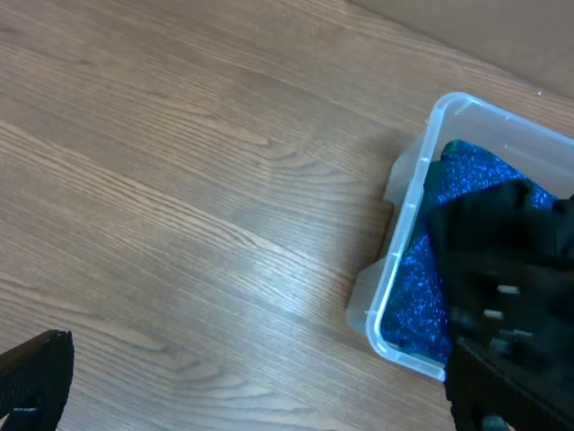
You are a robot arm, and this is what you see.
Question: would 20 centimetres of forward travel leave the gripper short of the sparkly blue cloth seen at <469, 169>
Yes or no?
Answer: yes

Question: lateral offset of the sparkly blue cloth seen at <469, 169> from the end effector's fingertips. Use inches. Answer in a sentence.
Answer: The sideways correction needed to align the end effector with the sparkly blue cloth seen at <469, 169> is 8.5 inches to the right.

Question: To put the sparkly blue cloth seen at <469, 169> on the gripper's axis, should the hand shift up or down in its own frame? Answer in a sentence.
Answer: To aim directly at the sparkly blue cloth seen at <469, 169>, the end effector must shift, in its own frame, down.

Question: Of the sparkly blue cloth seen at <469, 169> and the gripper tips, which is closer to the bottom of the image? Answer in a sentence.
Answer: The gripper tips are closer to the bottom edge than the sparkly blue cloth seen at <469, 169>.

